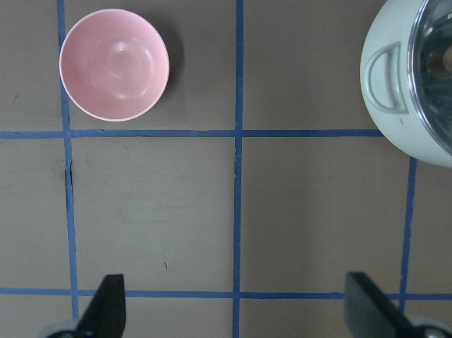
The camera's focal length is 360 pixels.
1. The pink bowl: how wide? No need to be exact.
Approximately 0.13 m.
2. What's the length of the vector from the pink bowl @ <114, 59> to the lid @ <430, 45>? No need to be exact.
Approximately 0.39 m.
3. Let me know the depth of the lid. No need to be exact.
Approximately 0.43 m.
